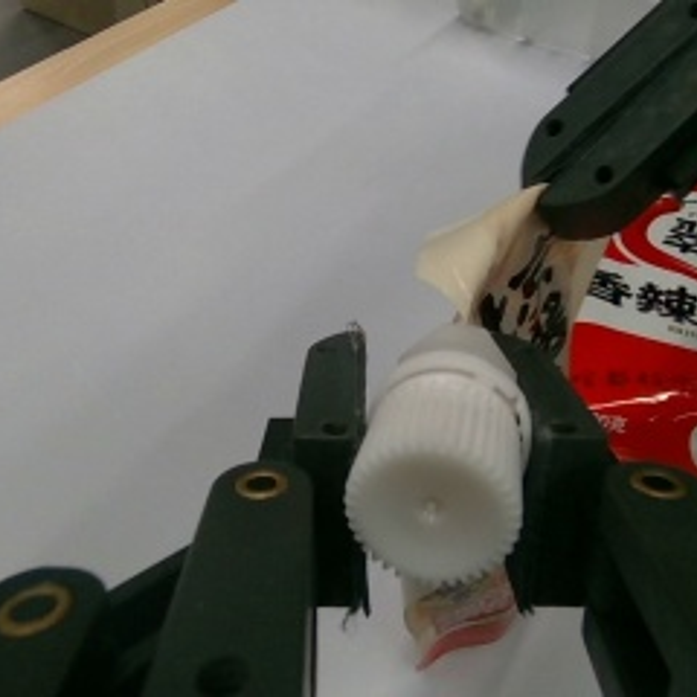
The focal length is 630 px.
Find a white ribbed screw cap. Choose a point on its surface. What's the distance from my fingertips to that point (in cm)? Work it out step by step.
Where the fingertips would meet: at (408, 390), depth ≈ 11.4 cm
White ribbed screw cap: at (434, 486), depth ≈ 7.4 cm
Forward = object depth - fingertip depth = 7.4 - 11.4 = -4.0 cm
Right of the fingertips ≈ 0.0 cm
Down from the fingertips ≈ 0.9 cm
Total distance = √(forward² + right² + down²) = √((-4.0)² + 0.0² + 0.9²) = 4.1 cm
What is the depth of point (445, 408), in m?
0.077
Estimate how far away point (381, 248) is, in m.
0.311
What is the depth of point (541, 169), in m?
0.112
